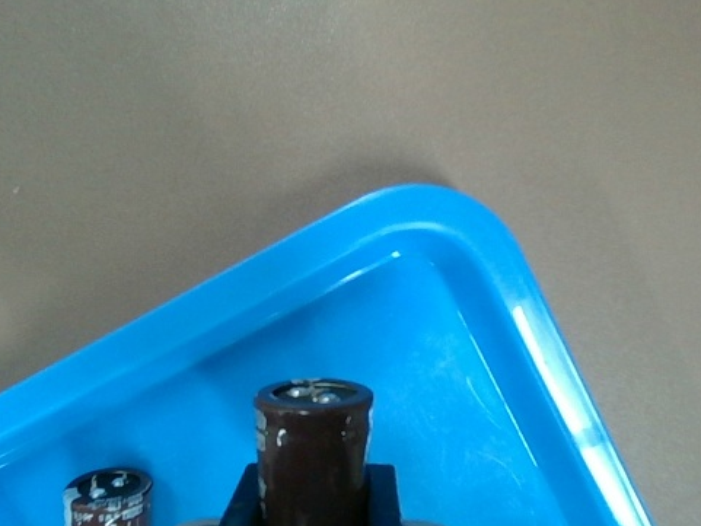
| the dark brown electrolytic capacitor at (315, 450) depth value | 5 inches |
| Euclidean the tray floor at (468, 385)–the dark brown electrolytic capacitor at (315, 450) | 4 inches |
| the spot at pixel (413, 271) range from camera | 8 inches |
| the tray floor at (468, 385) depth value | 8 inches |
| sensor-to-spot at pixel (472, 267) distance | 7 inches |
| the spot at pixel (92, 284) distance from viewpoint | 8 inches |
| the spot at pixel (48, 85) depth value | 8 inches |
| the spot at pixel (644, 281) depth (from camera) | 8 inches |
